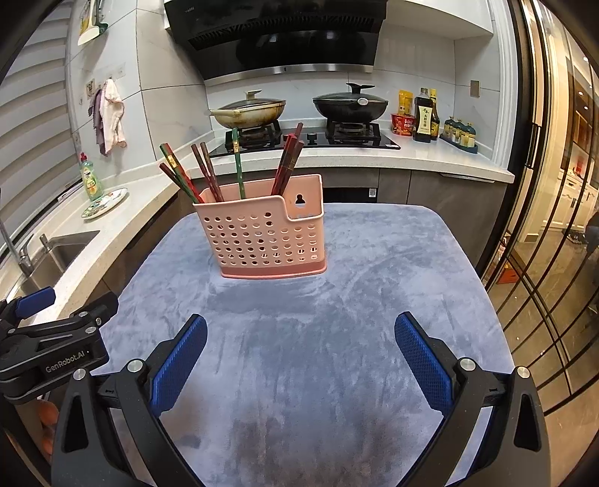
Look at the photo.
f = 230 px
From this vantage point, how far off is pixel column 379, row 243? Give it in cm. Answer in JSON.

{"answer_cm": 42.0}

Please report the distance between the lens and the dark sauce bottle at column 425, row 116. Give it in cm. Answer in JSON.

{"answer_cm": 80.2}

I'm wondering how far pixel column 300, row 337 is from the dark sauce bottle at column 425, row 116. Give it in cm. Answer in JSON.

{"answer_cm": 104.5}

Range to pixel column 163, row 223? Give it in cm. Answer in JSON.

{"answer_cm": 61.7}

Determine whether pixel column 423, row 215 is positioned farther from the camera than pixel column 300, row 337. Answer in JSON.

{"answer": true}

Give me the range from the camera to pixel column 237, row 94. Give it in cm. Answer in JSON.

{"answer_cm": 103.2}

